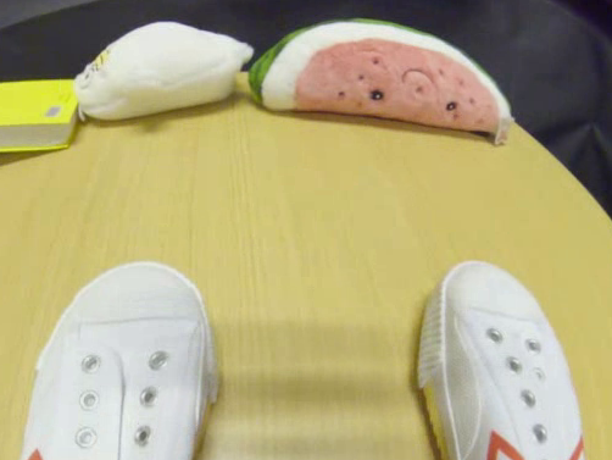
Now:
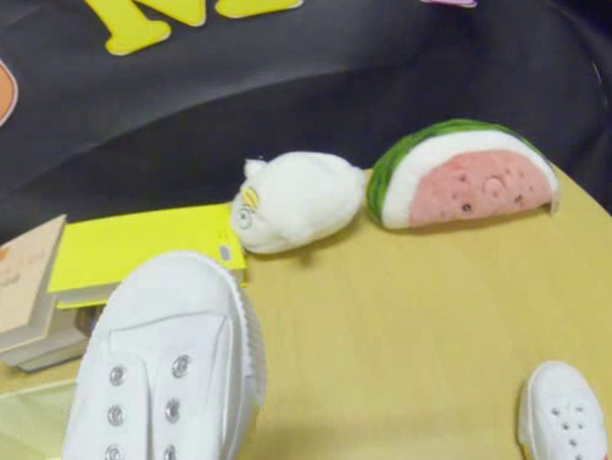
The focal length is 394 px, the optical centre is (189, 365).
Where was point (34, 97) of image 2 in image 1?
out of view
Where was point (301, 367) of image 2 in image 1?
[78, 236]
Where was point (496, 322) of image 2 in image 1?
[396, 214]
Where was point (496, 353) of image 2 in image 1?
[389, 248]
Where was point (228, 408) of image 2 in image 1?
moved
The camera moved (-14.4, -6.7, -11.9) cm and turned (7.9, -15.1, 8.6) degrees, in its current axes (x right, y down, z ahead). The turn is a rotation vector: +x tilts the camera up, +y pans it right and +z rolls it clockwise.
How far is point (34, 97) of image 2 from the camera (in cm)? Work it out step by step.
Same point in image 1: out of view, so can't triangulate
Depth ≈ 50.0 cm
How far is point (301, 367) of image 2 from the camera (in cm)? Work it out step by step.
Same point in image 1: (78, 236)
Lens distortion: too large to triangulate
Depth ≈ 42.0 cm
